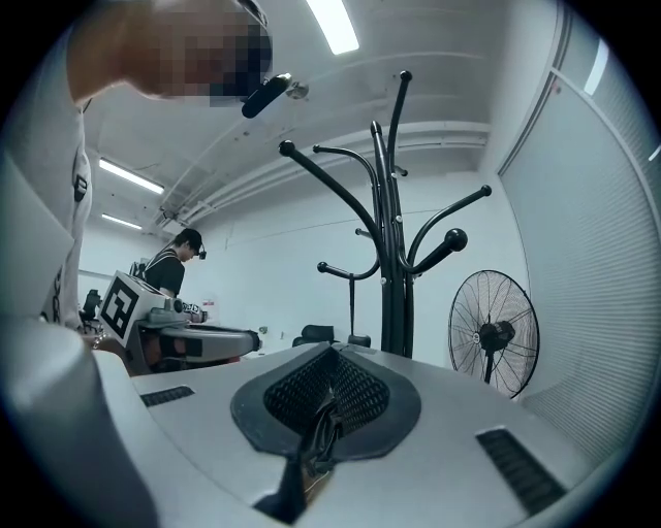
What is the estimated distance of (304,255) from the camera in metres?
1.774

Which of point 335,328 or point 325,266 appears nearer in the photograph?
point 325,266

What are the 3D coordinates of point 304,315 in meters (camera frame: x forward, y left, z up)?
(1.602, 0.297, -0.549)

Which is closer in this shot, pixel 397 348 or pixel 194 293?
pixel 397 348

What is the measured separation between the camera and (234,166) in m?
2.134

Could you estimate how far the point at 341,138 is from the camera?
1248 millimetres

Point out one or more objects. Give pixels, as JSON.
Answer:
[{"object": "standing fan", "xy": [494, 335]}]

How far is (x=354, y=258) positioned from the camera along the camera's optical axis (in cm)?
155.8

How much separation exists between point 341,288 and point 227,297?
1.799 m

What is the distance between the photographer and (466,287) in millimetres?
782

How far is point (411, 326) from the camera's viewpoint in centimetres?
21.5

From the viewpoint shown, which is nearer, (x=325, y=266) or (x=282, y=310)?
(x=325, y=266)

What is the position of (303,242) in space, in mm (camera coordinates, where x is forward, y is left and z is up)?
(1821, 343, 247)

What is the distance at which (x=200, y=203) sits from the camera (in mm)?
2034

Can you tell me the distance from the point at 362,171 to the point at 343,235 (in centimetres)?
90.4

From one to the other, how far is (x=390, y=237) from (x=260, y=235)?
7.295 ft

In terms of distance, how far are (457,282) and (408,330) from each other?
1366 millimetres

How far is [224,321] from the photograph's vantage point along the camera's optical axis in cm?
202.4
